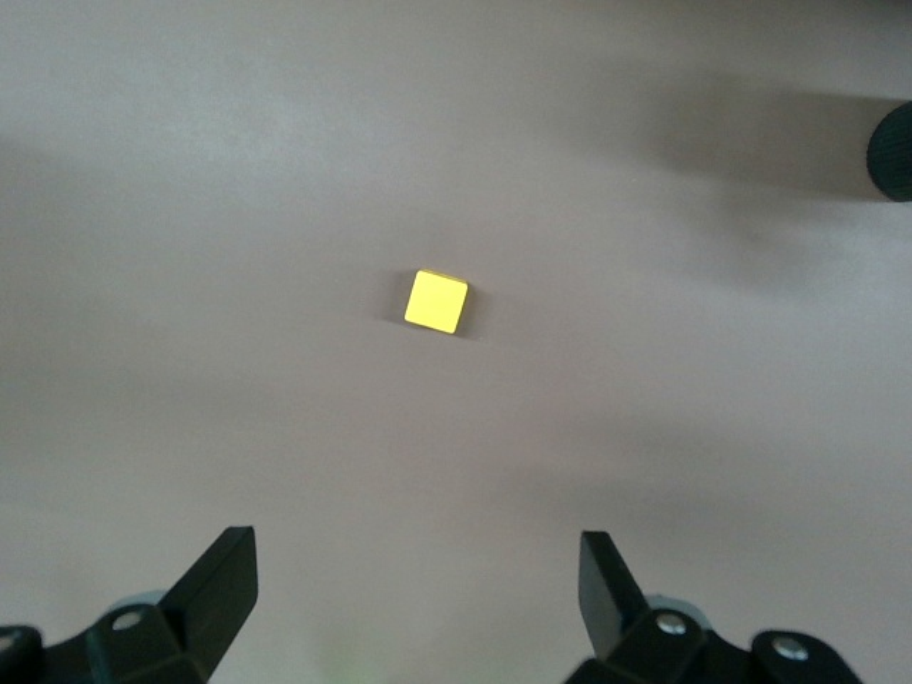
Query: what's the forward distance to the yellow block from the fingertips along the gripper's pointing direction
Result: 36.4 centimeters
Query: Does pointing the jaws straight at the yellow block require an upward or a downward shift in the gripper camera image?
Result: up
